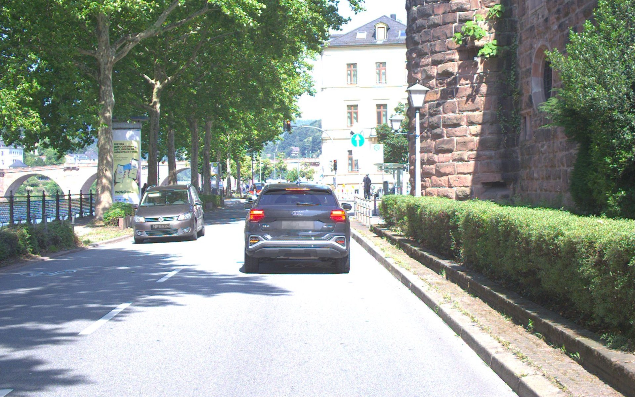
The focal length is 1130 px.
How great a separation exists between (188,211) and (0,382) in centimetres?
2383

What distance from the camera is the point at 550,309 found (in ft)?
34.8

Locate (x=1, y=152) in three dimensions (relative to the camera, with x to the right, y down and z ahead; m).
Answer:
(-15.31, -2.06, 55.29)

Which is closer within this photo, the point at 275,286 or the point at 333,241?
the point at 275,286

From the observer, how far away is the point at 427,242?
22.3 meters

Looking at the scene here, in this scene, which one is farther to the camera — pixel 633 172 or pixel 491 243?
pixel 633 172

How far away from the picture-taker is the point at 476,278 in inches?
549

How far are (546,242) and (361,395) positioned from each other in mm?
3086

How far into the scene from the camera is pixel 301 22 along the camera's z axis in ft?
163

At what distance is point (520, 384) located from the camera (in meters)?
8.11

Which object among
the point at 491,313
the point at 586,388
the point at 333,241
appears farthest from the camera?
the point at 333,241

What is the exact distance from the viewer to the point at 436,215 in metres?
20.0

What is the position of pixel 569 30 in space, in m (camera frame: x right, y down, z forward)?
(7.27, -4.67, 32.42)

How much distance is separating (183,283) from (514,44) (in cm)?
2372

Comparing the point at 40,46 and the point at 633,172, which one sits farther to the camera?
the point at 40,46

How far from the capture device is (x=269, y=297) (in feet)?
48.7

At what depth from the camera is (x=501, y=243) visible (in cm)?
1273

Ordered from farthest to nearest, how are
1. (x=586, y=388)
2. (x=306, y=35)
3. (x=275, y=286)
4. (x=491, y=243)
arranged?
(x=306, y=35), (x=275, y=286), (x=491, y=243), (x=586, y=388)

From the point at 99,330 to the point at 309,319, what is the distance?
2.30 meters

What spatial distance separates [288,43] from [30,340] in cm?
3513

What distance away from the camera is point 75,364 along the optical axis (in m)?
9.46

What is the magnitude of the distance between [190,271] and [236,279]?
5.62 feet

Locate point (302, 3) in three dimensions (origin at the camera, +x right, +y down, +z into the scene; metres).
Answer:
(-0.48, -7.01, 41.82)
